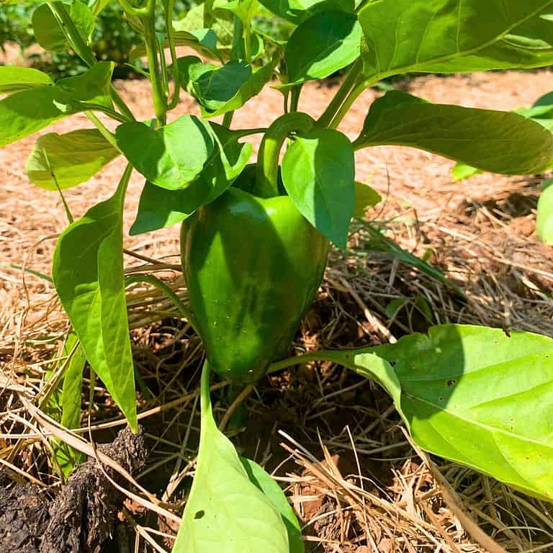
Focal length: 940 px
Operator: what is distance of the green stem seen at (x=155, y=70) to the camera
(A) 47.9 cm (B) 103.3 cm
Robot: (A) 47.9 cm
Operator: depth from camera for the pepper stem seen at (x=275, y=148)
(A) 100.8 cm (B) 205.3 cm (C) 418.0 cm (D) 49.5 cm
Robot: (D) 49.5 cm
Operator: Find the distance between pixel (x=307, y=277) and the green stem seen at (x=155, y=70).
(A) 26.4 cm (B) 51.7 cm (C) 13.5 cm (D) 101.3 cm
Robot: (C) 13.5 cm
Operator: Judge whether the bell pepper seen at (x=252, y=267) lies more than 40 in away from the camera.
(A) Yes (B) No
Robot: (B) No
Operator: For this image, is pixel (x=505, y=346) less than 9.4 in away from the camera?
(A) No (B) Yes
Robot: (A) No
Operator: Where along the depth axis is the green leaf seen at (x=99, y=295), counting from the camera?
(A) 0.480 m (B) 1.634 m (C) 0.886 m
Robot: (A) 0.480 m
